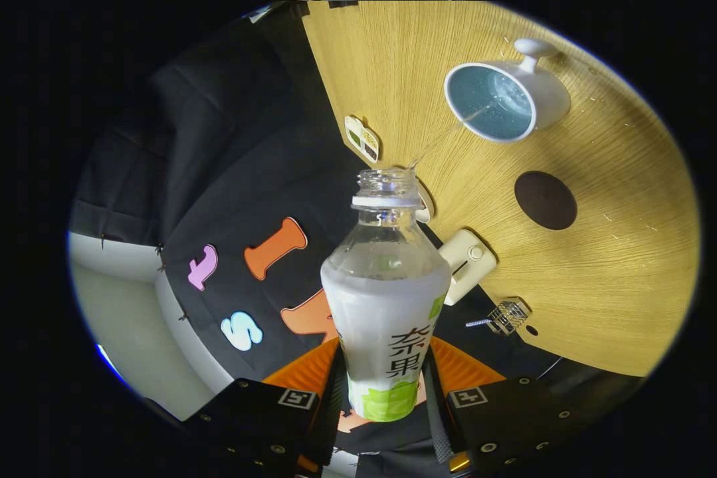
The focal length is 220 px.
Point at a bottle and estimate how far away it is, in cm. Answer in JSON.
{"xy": [386, 269], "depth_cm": 8.5}
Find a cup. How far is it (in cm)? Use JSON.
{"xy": [507, 116], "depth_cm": 17.1}
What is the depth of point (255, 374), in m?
0.76
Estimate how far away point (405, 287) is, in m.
0.08
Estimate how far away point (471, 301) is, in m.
0.73
